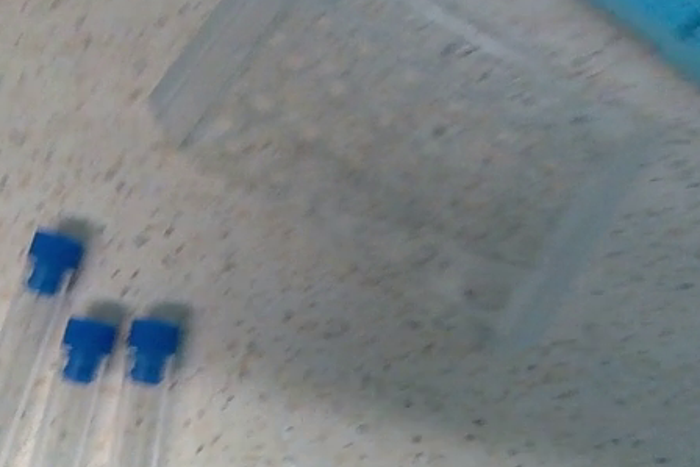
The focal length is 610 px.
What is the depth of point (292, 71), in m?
0.220
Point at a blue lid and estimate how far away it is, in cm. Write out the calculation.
Location: (57, 252)
Opposite edges: (42, 294), (62, 233)
Apparent size = √((62 − 42)² + (294 − 233)²) = 64 px
Real size ≈ 2.1 cm
Distance = focal length × real size / apparent size = 610 × 2.1 / 64 = 20.0 cm
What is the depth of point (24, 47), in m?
0.223
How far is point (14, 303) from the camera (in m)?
0.208
